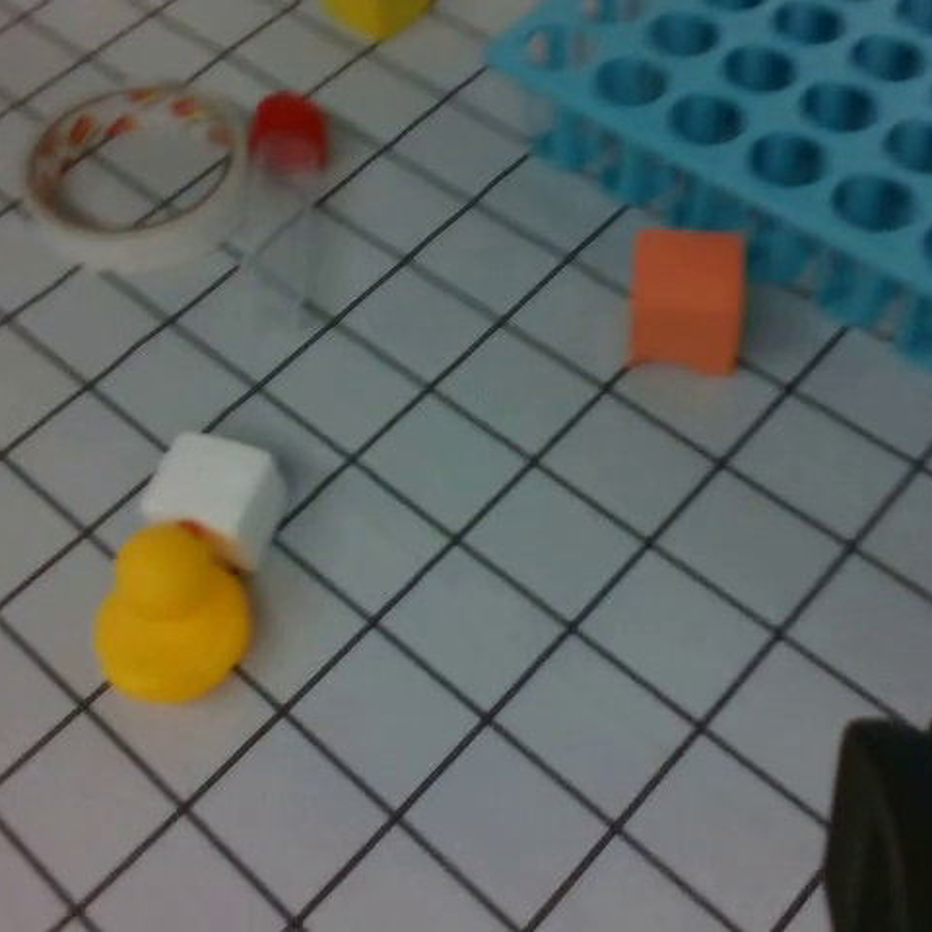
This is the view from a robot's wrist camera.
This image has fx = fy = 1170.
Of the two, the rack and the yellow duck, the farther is the rack.
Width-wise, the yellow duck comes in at 1.8 in.
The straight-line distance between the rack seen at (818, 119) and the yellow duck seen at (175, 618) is 11.8 in.
